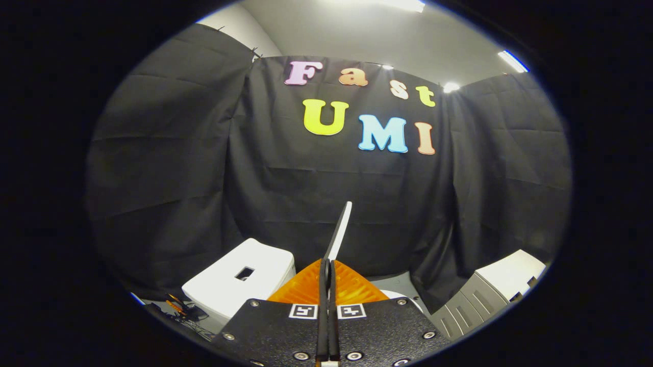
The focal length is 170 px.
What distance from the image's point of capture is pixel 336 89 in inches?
42.96

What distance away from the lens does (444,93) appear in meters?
1.135

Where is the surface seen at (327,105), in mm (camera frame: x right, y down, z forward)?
(-28, -723, 1088)

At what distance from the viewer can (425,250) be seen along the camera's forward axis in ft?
3.778

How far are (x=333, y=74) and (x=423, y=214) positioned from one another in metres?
1.512

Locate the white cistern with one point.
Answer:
(239,280)

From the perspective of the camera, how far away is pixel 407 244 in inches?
46.47

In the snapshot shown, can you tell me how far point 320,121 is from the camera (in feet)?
3.559

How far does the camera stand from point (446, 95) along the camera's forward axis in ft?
3.676

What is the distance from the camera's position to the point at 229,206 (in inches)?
37.61

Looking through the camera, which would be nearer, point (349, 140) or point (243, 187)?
point (243, 187)

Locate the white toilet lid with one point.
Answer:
(343, 226)

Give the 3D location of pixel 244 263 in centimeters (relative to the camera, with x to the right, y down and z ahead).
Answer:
(-24.0, 23.1, 37.7)

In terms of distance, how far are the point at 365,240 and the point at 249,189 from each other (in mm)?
884

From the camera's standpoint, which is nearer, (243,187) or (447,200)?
(243,187)

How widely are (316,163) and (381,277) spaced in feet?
3.692

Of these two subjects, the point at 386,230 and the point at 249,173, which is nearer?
the point at 249,173

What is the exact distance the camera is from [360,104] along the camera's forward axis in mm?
1112

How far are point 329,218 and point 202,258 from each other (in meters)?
0.866
